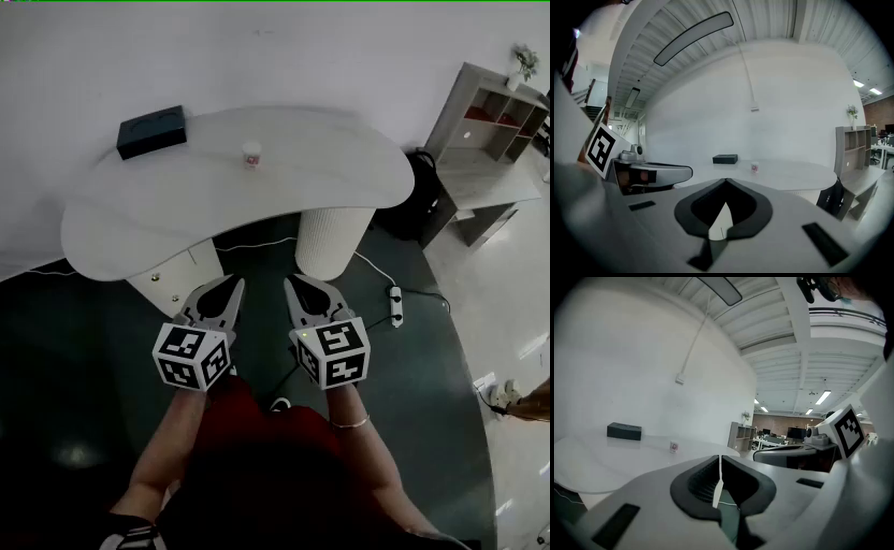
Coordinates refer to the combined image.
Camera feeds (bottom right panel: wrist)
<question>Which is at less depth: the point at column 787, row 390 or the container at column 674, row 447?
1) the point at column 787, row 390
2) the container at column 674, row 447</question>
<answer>2)</answer>
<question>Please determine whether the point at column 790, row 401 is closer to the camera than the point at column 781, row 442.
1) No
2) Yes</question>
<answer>1)</answer>
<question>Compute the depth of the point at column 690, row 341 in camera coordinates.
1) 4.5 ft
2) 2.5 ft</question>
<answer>2)</answer>
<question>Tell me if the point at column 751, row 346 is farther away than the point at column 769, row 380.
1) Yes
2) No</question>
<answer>2)</answer>
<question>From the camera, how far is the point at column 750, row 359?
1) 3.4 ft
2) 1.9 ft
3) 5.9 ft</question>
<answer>3)</answer>
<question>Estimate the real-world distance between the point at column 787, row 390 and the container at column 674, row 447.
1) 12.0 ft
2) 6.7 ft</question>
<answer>1)</answer>
